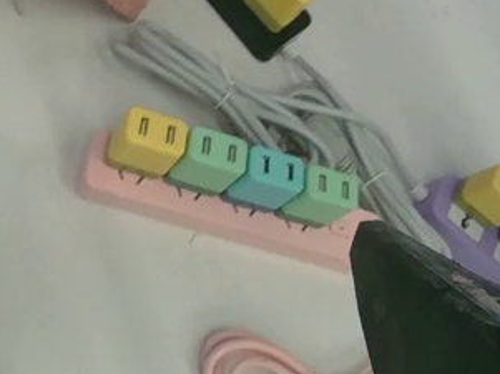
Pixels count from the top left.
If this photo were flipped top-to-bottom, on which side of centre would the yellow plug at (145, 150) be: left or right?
left
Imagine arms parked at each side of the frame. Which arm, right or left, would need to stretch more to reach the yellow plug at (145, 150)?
right
